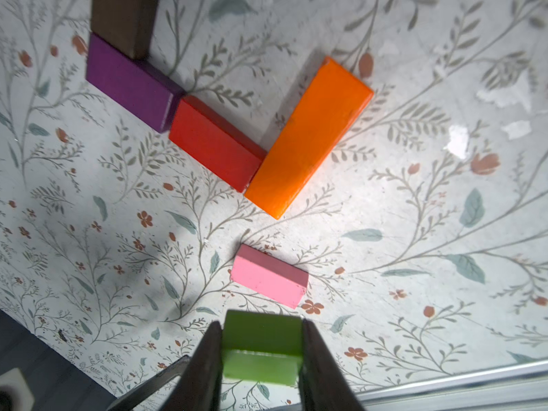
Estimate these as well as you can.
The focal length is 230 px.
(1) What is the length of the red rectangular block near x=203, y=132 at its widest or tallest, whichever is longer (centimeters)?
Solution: 6.0 cm
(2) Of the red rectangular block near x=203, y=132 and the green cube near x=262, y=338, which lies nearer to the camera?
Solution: the green cube
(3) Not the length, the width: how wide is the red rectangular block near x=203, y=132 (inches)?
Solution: 1.2 in
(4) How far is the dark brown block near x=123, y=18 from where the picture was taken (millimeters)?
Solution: 127 mm
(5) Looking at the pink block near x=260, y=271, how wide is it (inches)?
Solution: 1.2 in
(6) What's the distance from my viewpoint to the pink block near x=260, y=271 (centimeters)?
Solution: 18.5 cm
